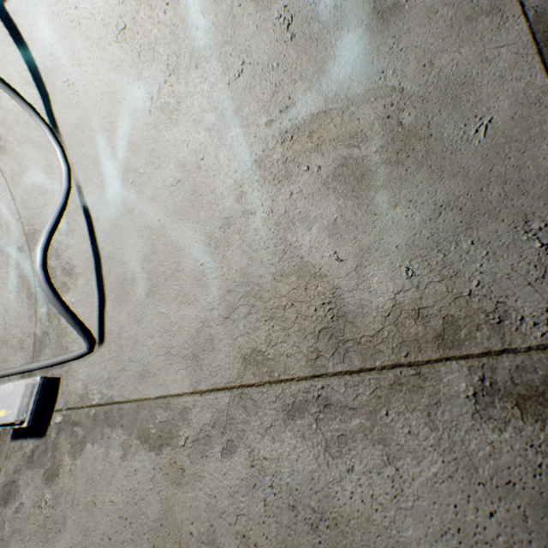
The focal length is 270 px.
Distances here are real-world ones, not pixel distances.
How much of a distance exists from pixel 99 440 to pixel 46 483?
312 millimetres

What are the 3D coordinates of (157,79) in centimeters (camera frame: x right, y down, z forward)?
(-53, -88, 124)

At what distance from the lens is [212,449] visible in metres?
0.92

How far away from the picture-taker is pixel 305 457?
2.58 ft

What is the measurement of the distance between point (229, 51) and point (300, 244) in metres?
0.85

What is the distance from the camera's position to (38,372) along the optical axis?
1.52 m

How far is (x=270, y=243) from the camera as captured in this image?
1.07 metres

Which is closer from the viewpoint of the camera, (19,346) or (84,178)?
(84,178)

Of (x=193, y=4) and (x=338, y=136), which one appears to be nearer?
(x=338, y=136)

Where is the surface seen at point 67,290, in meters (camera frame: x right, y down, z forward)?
(-1.17, 0.09, 1.55)

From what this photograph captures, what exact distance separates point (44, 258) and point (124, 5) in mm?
1161

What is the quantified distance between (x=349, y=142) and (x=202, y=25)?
2.64ft

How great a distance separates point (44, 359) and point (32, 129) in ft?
4.20

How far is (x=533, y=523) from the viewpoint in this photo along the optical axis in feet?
1.81

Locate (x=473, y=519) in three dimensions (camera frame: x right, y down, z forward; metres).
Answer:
(0.43, 0.53, 0.59)

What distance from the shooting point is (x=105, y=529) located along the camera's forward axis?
3.13 feet

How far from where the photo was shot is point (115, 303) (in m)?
1.38

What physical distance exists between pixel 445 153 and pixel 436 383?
69cm

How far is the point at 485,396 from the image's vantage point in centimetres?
67

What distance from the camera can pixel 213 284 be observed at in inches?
45.3

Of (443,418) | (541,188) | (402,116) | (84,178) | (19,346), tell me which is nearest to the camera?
(443,418)

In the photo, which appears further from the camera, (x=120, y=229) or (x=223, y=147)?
(x=120, y=229)

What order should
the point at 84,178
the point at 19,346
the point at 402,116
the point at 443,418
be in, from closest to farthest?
the point at 443,418 < the point at 402,116 < the point at 84,178 < the point at 19,346
